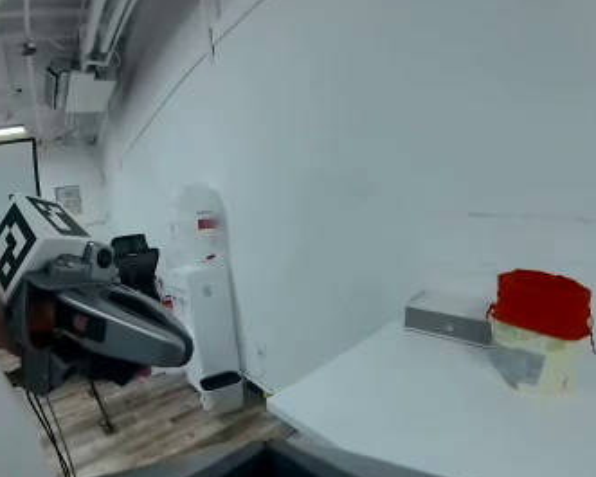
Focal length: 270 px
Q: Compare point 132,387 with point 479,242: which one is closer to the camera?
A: point 479,242
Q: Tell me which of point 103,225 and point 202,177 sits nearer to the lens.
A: point 202,177
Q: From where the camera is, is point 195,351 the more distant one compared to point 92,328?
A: yes
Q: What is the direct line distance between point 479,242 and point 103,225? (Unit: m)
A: 5.15 metres
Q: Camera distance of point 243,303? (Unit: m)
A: 1.46 metres
